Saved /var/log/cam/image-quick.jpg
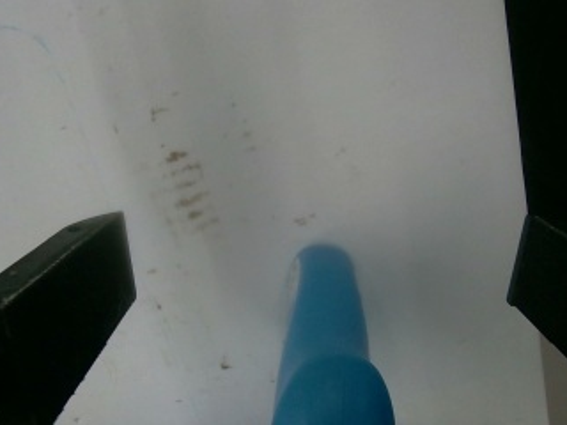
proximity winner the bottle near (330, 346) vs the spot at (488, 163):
the bottle near (330, 346)
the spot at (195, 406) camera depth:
34 centimetres
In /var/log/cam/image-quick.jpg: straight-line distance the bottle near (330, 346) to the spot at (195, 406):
23 centimetres
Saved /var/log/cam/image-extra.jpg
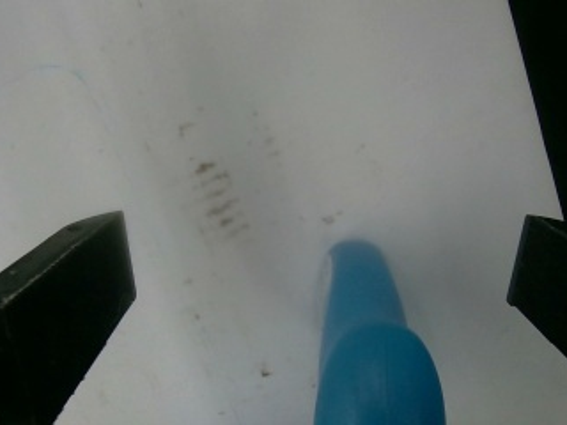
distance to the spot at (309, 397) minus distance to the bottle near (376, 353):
18 centimetres
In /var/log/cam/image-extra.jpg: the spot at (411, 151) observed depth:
28 centimetres
